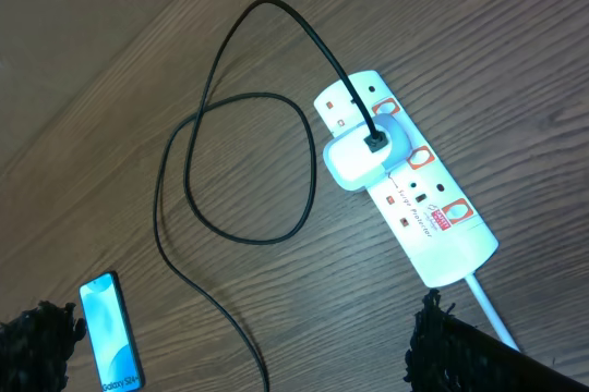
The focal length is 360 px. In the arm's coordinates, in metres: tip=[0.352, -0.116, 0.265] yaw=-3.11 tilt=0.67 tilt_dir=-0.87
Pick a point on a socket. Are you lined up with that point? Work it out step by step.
Socket: pixel (423, 212)
Going straight down, the gripper lands at: (374, 253)
Error right in the picture: about 0.044 m
Error up in the picture: about 0.037 m
Picture right, in the arm's axes = (cos(yaw), sin(yaw)) = (cos(-3.11), sin(-3.11)) = (-1.000, -0.032)
Picture up, in the arm's axes = (-sin(yaw), cos(yaw)) = (0.032, -1.000)
Move = error right * picture right + error up * picture up = 0.044 * (-1.000, -0.032) + 0.037 * (0.032, -1.000) = (-0.043, -0.038) m
Target = tip + move = (0.352, -0.116) + (-0.043, -0.038) = (0.309, -0.154) m
Distance to move = sqrt((-0.043)^2 + (-0.038)^2) = 0.057 m
Lined up (within 0.02 m)? 0.057 >= 0.02, so no
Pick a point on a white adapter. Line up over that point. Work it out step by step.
White adapter: pixel (358, 155)
Going straight down, the gripper lands at: (374, 253)
Error right in the picture: about -0.004 m
Error up in the picture: about 0.085 m
Picture right, in the arm's axes = (cos(yaw), sin(yaw)) = (cos(-3.11), sin(-3.11)) = (-1.000, -0.032)
Picture up, in the arm's axes = (-sin(yaw), cos(yaw)) = (0.032, -1.000)
Move = error right * picture right + error up * picture up = -0.004 * (-1.000, -0.032) + 0.085 * (0.032, -1.000) = (0.007, -0.085) m
Target = tip + move = (0.352, -0.116) + (0.007, -0.085) = (0.359, -0.201) m
Distance to move = sqrt(0.007^2 + (-0.085)^2) = 0.085 m
Lined up already (within 0.02 m)? 0.085 >= 0.02, so no
